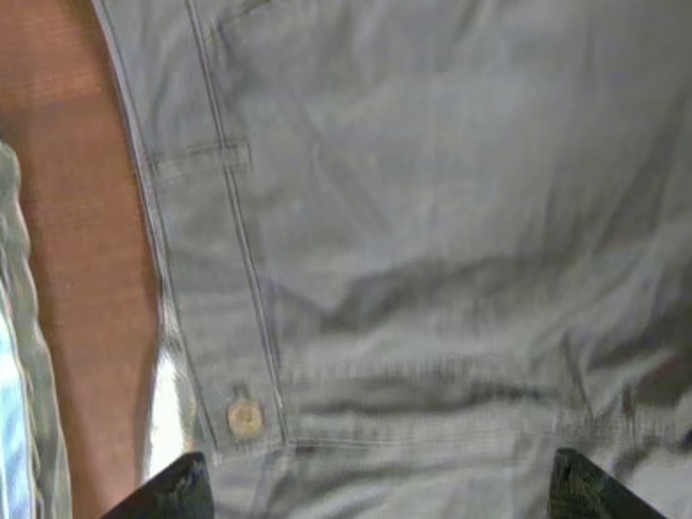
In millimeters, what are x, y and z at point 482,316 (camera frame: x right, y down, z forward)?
(70, 29, 287)

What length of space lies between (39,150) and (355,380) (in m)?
0.175

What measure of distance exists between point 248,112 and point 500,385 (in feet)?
0.602

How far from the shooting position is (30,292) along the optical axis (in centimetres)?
25.3

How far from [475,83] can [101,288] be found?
0.651ft

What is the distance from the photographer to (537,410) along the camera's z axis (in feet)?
0.970

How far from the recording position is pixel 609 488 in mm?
74

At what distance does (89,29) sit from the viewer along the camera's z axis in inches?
9.99

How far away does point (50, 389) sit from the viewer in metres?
0.259

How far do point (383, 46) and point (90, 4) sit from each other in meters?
0.127

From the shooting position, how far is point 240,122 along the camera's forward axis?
0.869 ft

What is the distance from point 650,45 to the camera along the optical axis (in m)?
0.285

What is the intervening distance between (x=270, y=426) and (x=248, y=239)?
91 millimetres

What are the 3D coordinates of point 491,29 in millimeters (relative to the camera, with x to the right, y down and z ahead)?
(70, -111, 275)

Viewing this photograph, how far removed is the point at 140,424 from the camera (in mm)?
272

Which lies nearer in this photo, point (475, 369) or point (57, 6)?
point (57, 6)

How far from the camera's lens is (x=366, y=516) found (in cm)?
28.9

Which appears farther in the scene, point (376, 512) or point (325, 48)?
point (376, 512)

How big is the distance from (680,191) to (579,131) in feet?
0.221

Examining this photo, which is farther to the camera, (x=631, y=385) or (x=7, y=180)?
(x=631, y=385)

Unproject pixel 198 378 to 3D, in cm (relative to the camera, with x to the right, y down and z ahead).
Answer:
(-6.9, 5.6, 27.3)
